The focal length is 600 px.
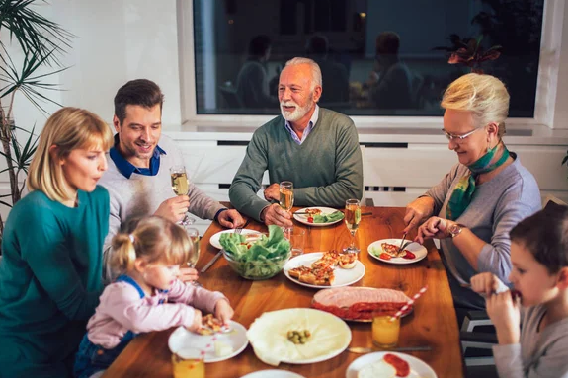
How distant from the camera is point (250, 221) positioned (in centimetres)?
247

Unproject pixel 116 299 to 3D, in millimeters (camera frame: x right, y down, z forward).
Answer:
(-415, 274, 1471)

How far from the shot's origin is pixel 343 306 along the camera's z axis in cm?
166

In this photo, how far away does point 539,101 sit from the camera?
13.4ft

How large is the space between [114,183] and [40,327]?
623 mm

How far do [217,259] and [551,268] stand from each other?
1.06m

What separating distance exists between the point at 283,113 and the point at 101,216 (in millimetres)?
1252

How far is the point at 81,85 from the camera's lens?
3991 millimetres

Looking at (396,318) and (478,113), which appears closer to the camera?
(396,318)

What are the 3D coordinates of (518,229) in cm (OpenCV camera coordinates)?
(58, 10, 148)

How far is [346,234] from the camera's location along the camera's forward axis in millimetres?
2309

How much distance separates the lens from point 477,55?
368cm

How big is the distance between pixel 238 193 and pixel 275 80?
1858 millimetres

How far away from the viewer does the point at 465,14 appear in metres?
4.06

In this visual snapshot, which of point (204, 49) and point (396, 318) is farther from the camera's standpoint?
point (204, 49)

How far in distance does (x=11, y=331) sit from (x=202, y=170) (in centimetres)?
226

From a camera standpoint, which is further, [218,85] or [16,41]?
[218,85]

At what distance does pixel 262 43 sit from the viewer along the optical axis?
4207 mm

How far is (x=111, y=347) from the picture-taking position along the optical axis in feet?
5.09

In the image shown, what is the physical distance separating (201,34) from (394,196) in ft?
5.84

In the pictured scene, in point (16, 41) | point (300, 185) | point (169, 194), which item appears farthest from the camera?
point (16, 41)

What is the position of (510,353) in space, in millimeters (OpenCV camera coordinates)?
(539, 393, 1419)

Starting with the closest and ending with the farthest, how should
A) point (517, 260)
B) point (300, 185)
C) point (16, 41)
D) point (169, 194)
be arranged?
point (517, 260)
point (169, 194)
point (300, 185)
point (16, 41)
